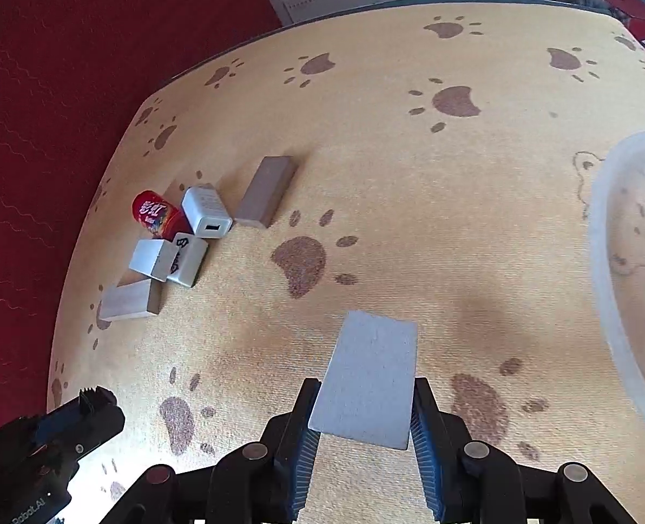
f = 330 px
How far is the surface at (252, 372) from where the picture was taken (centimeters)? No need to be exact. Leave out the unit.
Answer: 21
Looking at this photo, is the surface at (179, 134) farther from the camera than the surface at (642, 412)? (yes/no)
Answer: yes
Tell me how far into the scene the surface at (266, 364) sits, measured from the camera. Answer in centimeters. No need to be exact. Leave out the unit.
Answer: 21
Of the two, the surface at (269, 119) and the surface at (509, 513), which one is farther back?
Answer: surface at (269, 119)
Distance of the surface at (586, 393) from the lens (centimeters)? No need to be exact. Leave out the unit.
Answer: 13
